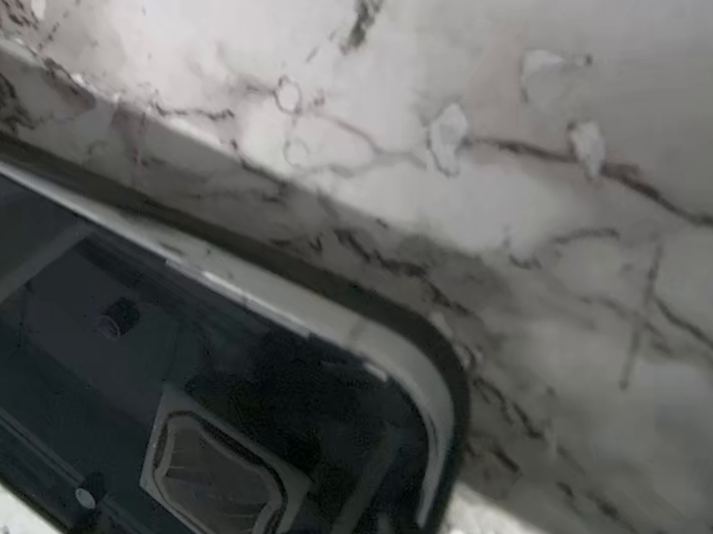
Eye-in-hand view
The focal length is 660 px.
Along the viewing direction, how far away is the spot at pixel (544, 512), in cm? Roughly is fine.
11 cm.
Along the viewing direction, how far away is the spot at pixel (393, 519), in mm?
96 mm.
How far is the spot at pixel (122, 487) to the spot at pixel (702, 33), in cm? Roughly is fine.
12 cm.
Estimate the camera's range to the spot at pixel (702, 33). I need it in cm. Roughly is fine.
9 cm.
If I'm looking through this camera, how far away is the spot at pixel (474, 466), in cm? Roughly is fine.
11 cm.
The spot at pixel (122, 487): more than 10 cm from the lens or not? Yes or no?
Yes.
